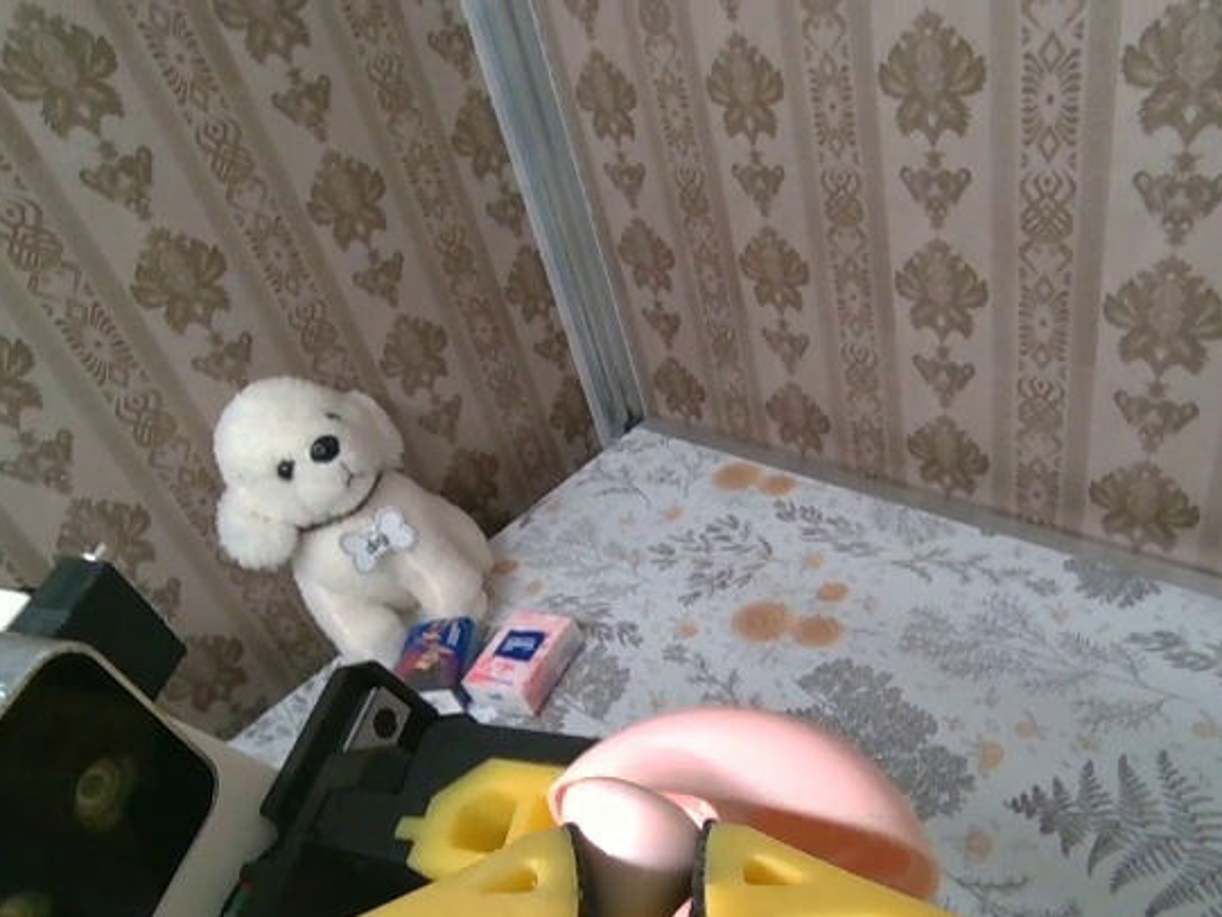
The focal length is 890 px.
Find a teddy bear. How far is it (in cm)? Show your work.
Location: (382, 554)
Endpoints: (235, 395), (417, 620)
Apparent span = sqrt((417 - 235)^2 + (620 - 395)^2) = 289 px
True span ≈ 21.2 cm
Distance = focal length * true span / apparent span = 890 * 21.2 / 289 = 65.3 cm
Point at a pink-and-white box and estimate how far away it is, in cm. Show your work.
Location: (534, 649)
Endpoints: (495, 705), (552, 616)
Apparent span = sqrt((552 - 495)^2 + (705 - 616)^2) = 106 px
True span ≈ 7.5 cm
Distance = focal length * true span / apparent span = 890 * 7.5 / 106 = 63.0 cm
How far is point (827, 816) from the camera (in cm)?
9.7
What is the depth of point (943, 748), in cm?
50.4
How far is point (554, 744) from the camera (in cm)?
14.2
